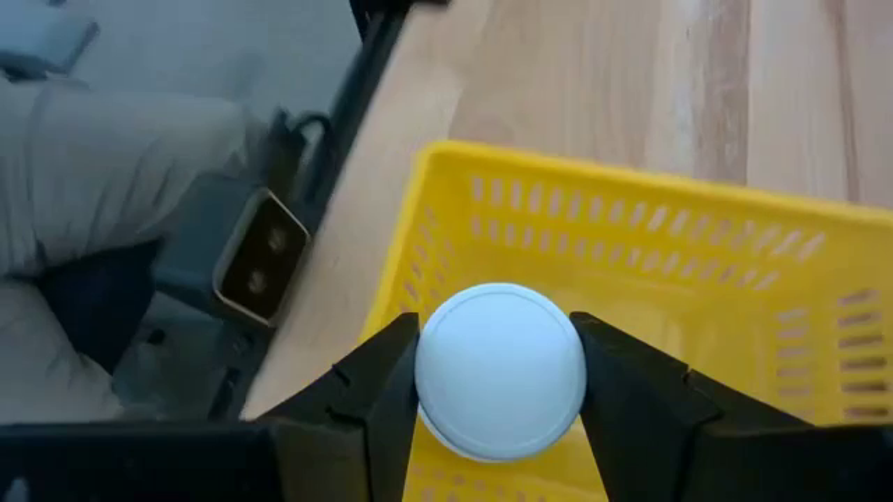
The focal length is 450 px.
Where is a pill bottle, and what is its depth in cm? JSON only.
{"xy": [498, 370], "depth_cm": 10.3}
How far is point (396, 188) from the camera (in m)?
0.224
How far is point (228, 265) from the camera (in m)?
0.154
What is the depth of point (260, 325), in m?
0.174
